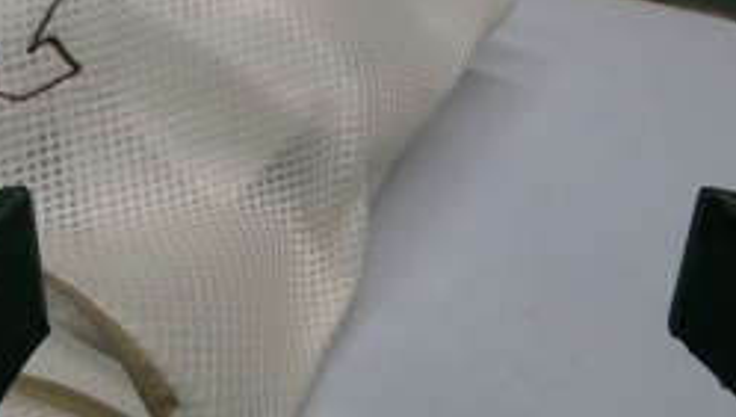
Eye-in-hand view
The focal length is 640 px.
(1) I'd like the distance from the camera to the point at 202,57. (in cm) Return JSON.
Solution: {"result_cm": 20.8}
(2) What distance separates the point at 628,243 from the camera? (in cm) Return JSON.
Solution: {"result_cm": 26.6}
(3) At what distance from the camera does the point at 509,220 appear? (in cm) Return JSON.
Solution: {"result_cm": 26.6}
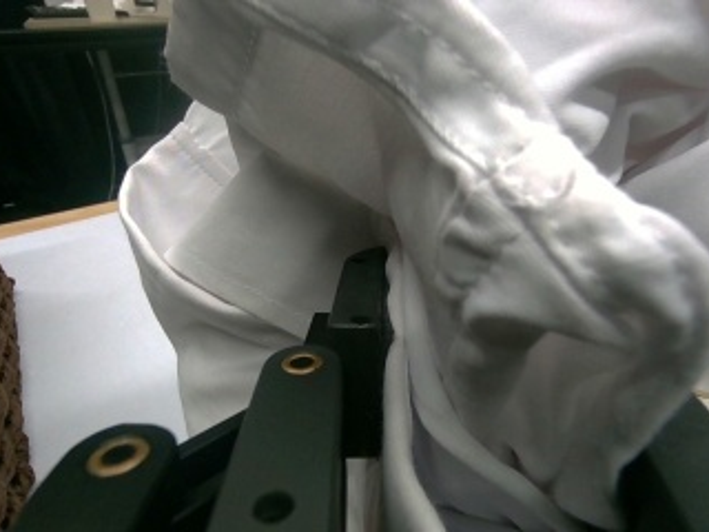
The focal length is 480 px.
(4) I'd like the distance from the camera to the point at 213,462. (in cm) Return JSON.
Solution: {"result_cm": 7.0}
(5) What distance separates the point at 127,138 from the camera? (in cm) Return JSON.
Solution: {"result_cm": 154.3}
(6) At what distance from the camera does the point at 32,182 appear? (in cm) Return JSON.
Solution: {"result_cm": 173.7}
